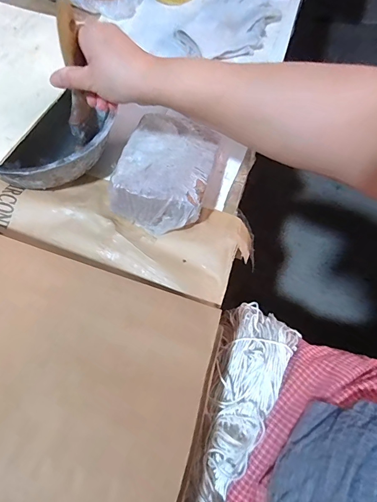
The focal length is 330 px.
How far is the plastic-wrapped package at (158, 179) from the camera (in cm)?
43.6
